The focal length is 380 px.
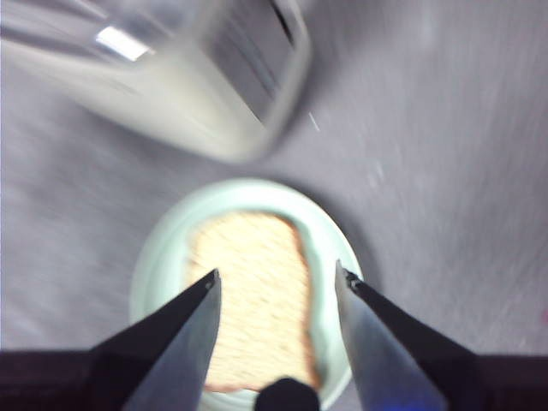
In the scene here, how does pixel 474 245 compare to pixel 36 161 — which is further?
pixel 36 161

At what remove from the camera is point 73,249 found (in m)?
0.40

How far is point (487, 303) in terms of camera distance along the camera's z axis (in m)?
0.29

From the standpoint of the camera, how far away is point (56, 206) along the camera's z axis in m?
0.42

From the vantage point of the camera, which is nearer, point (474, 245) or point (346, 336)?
point (346, 336)

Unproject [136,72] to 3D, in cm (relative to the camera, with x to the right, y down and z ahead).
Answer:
(-8.0, -7.3, 21.4)

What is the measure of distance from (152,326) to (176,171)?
0.31 meters

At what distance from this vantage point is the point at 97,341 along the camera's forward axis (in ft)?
1.22

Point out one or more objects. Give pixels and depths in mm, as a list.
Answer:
- plate (158,265): 350 mm
- bread (253,300): 316 mm

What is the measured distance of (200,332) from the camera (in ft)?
0.34

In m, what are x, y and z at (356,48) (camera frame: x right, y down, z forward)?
(0.070, -0.145, 0.359)

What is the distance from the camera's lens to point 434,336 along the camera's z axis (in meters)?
0.09

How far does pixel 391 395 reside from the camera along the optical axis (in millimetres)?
87

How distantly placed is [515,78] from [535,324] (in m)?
0.19

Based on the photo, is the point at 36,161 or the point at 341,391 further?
the point at 36,161

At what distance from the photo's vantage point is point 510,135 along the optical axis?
30.8cm

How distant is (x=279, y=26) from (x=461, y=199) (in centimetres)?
19.3

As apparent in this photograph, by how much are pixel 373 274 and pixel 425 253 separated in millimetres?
44
